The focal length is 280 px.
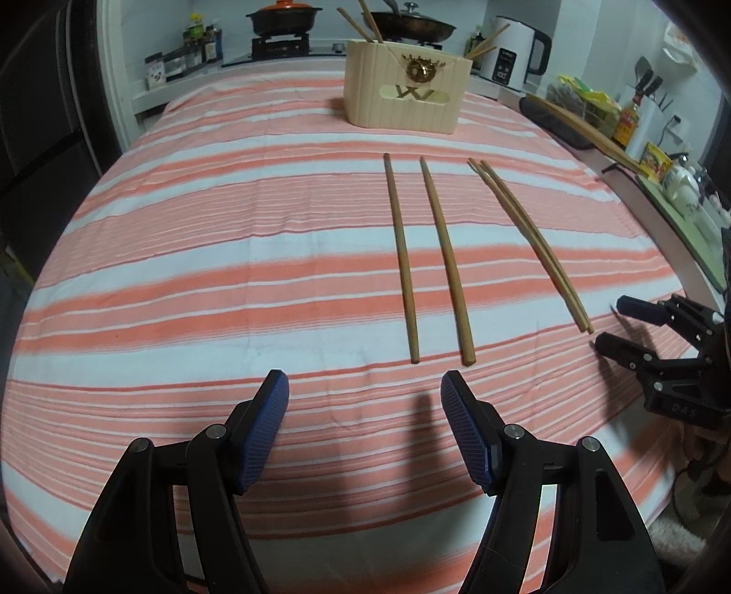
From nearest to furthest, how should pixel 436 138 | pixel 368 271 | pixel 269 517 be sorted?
1. pixel 269 517
2. pixel 368 271
3. pixel 436 138

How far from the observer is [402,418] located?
0.422ft

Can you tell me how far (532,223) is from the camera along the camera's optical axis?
0.233 m

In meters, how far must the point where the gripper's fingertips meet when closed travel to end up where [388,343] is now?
0.029

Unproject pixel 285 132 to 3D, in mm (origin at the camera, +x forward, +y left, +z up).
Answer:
(300, 97, 213)

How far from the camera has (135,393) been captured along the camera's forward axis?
117 millimetres

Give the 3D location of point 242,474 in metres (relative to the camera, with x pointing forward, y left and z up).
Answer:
(0.060, 0.032, -0.046)

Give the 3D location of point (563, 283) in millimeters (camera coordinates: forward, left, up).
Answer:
(192, -167, 16)

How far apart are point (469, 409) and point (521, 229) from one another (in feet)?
0.679

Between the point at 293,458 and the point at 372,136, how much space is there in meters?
0.339

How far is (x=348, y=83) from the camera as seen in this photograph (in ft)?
0.991

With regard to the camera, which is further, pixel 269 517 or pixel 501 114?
pixel 501 114

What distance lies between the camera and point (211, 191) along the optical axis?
0.222 m

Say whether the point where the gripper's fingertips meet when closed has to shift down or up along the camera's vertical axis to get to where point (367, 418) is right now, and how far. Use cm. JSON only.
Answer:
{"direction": "down", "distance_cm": 2.1}

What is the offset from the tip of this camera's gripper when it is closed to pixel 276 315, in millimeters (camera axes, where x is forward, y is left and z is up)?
(25, 49, 27)

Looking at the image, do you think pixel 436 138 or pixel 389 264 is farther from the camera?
pixel 436 138

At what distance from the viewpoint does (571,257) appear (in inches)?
8.50

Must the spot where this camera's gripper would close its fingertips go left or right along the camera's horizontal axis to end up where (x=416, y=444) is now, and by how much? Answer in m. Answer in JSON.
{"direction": "right", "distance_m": 0.026}

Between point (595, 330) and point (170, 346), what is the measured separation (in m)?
0.301

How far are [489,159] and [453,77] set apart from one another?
4.92 inches

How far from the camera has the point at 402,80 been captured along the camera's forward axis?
0.889 feet

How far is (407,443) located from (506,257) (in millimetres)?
160

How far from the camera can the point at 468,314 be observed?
0.167 m

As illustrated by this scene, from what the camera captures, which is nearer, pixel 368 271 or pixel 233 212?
pixel 368 271

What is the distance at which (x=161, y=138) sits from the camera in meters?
0.313

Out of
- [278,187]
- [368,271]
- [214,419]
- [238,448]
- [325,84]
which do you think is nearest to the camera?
[238,448]
